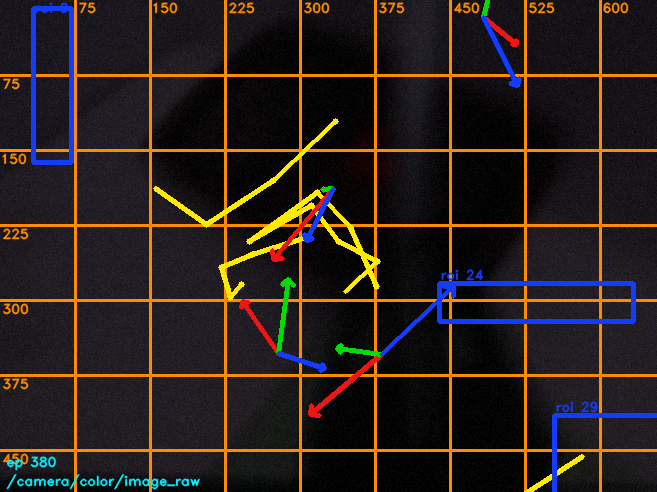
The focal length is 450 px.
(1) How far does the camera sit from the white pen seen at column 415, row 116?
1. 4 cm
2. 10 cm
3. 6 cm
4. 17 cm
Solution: 2.
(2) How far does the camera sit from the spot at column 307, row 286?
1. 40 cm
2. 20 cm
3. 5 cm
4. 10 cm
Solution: 1.
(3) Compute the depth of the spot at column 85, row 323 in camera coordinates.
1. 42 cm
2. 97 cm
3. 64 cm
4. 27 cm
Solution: 1.
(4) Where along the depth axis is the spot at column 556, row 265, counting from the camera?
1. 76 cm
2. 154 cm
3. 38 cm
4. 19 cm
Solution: 3.
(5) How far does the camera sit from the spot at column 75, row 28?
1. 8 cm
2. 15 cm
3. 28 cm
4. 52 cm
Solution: 4.
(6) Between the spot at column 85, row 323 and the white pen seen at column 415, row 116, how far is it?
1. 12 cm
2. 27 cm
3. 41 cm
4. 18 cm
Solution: 3.
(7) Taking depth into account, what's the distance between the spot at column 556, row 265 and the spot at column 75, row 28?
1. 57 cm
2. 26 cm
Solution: 1.
